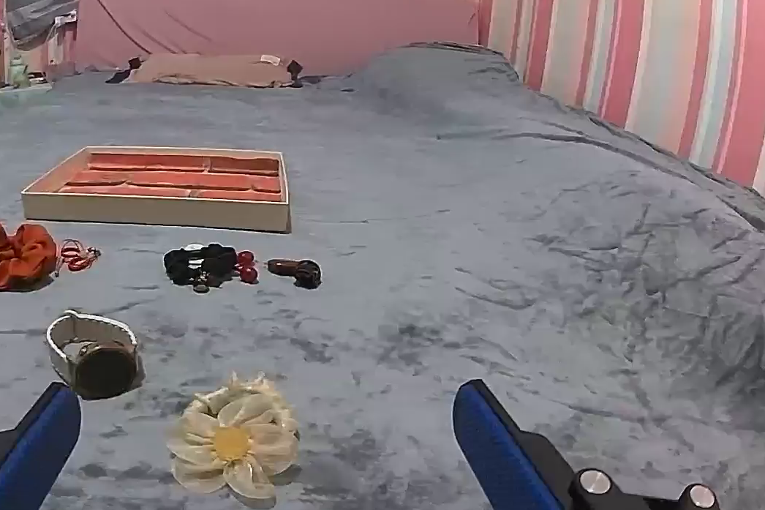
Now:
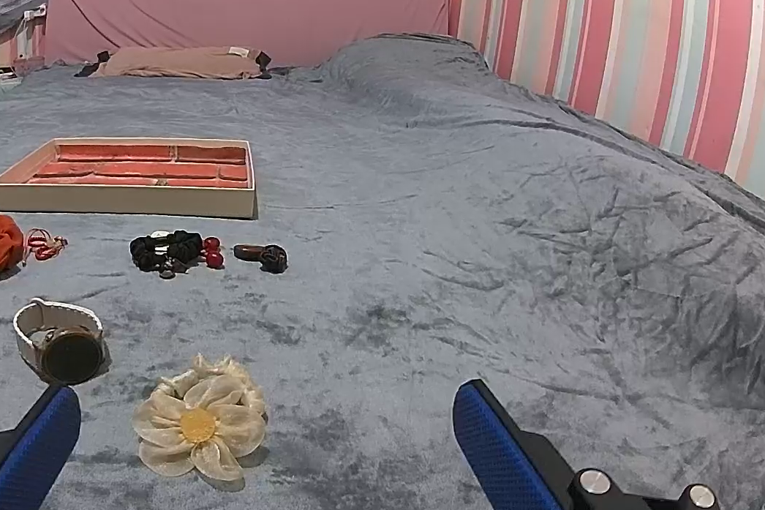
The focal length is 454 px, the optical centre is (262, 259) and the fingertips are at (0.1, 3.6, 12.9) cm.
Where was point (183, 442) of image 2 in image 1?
[215, 460]
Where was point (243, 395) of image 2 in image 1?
[276, 414]
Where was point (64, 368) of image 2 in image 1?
[98, 382]
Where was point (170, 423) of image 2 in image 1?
[204, 440]
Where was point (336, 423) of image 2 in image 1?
[366, 442]
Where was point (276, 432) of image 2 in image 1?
[307, 450]
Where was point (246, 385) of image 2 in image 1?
[279, 404]
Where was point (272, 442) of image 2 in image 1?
[304, 461]
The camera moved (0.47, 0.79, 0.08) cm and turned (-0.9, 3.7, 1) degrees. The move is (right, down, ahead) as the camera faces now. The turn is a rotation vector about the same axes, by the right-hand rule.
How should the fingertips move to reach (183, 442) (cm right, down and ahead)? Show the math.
In image 1: (215, 460)
Lens distortion: too large to triangulate
Depth ≈ 23.0 cm
Right of the camera ≈ -4.3 cm
Down from the camera ≈ 10.0 cm
Offset = (right, down, depth) − fingertips = (-4.3, 10.0, 23.0) − (0.1, 3.6, 12.9) = (-4.4, 6.4, 10.1) cm
Would closing now pinch that exact spot? no
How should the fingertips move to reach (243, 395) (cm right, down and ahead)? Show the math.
In image 1: (276, 414)
Lens distortion: too large to triangulate
Depth ≈ 25.5 cm
Right of the camera ≈ -1.1 cm
Down from the camera ≈ 7.9 cm
Offset = (right, down, depth) − fingertips = (-1.1, 7.9, 25.5) − (0.1, 3.6, 12.9) = (-1.2, 4.3, 12.6) cm
Would closing now pinch that exact spot? no
